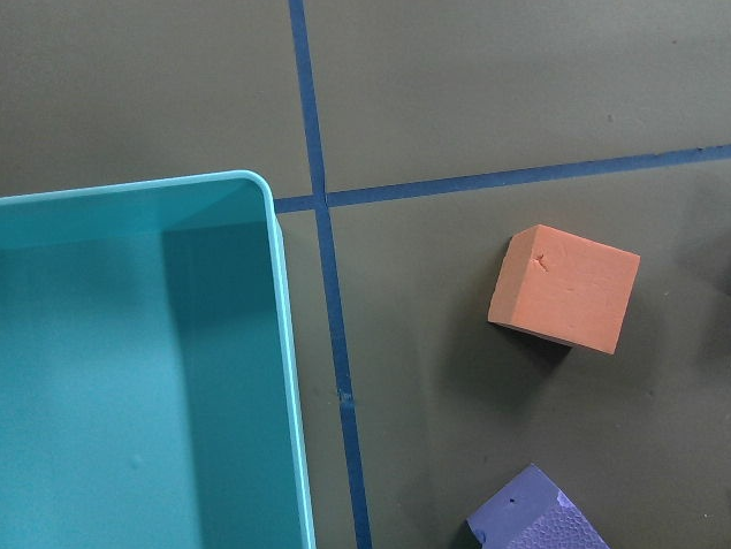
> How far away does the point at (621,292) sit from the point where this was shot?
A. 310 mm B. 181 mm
A
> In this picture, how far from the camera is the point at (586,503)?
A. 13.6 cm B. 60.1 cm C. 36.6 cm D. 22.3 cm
C
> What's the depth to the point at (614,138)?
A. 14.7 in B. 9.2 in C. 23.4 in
A
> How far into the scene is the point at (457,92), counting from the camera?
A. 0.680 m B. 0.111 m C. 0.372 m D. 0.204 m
C
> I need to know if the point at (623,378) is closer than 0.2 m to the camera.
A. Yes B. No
B
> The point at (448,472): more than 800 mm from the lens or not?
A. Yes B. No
B
